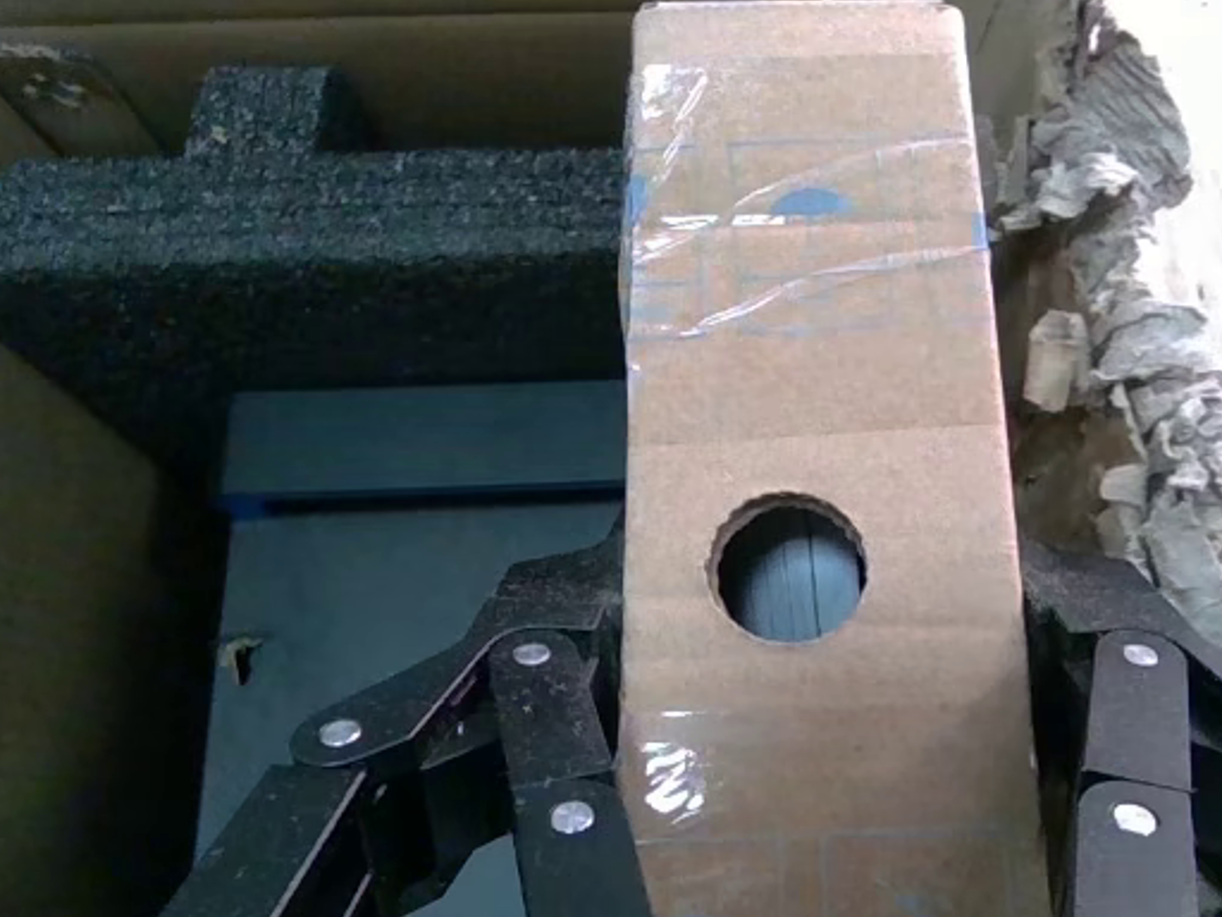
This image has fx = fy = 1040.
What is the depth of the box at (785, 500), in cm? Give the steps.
True size ≈ 4.8 cm
Opposite edges: (629, 514), (1004, 482)
Size in pixels = √((1004 − 629)² + (514 − 482)²) = 376 px
Depth = focal length × true size ÷ size in pixels = 1040 × 4.8 ÷ 376 = 13.3 cm
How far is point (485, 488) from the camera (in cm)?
37.5
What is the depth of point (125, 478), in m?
0.393
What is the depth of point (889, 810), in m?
0.122
